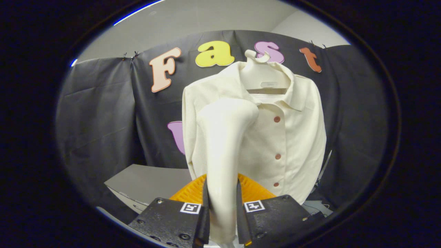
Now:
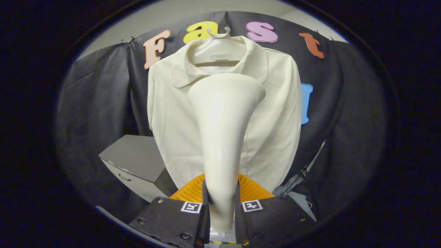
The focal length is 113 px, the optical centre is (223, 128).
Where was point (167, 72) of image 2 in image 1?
[213, 97]
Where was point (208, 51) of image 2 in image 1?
[256, 78]
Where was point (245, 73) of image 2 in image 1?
[292, 101]
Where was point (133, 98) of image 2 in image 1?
[139, 126]
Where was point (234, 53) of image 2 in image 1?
[279, 81]
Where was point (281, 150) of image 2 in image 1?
[315, 162]
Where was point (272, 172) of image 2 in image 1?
[308, 183]
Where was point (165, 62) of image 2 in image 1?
[208, 85]
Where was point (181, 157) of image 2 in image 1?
hidden
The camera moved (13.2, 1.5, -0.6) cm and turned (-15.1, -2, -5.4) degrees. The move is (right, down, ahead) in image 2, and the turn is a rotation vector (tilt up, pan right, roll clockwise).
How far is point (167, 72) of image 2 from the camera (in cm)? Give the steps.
Same point in image 1: (213, 97)
Lens distortion: too large to triangulate
Depth: about 21.7 cm
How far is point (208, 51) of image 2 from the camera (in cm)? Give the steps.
Same point in image 1: (256, 78)
Lens distortion: too large to triangulate
Depth: about 20.0 cm
